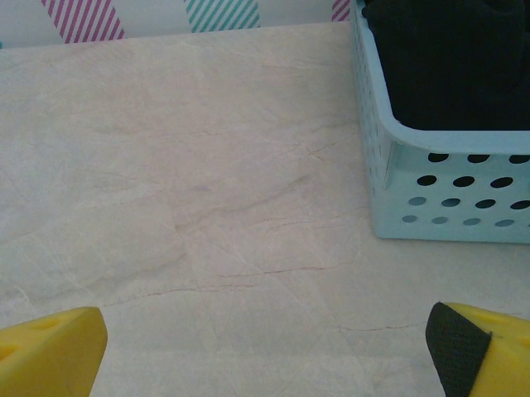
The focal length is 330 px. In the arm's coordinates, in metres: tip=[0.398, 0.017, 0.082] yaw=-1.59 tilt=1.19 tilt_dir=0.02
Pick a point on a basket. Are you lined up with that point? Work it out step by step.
Basket: pixel (431, 207)
Going straight down, the gripper lands at: (280, 381)
Gap right in the picture ~ 0.077 m
Gap up in the picture ~ 0.065 m
Picture right, in the arm's axes = (cos(yaw), sin(yaw)) = (cos(-1.59), sin(-1.59)) = (-0.019, -1.000)
Picture up, in the arm's axes = (-sin(yaw), cos(yaw)) = (1.000, -0.019)
Move = gap right * picture right + gap up * picture up = 0.077 * (-0.019, -1.000) + 0.065 * (1.000, -0.019) = (0.064, -0.078) m
Target = tip + move = (0.398, 0.017) + (0.064, -0.078) = (0.462, -0.061) m
Distance to move = sqrt(0.064**2 + (-0.078)**2) = 0.101 m
Lined up (within 0.02 m)? 0.101 >= 0.02, so no
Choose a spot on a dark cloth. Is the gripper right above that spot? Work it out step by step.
Dark cloth: pixel (451, 58)
Going straight down, the gripper lands at: (280, 381)
Gap right in the picture ~ 0.090 m
Gap up in the picture ~ 0.115 m
Picture right, in the arm's axes = (cos(yaw), sin(yaw)) = (cos(-1.59), sin(-1.59)) = (-0.019, -1.000)
Picture up, in the arm's axes = (-sin(yaw), cos(yaw)) = (1.000, -0.019)
Move = gap right * picture right + gap up * picture up = 0.090 * (-0.019, -1.000) + 0.115 * (1.000, -0.019) = (0.113, -0.092) m
Target = tip + move = (0.398, 0.017) + (0.113, -0.092) = (0.511, -0.075) m
Distance to move = sqrt(0.113**2 + (-0.092)**2) = 0.146 m
Lined up (within 0.02 m)? 0.146 >= 0.02, so no
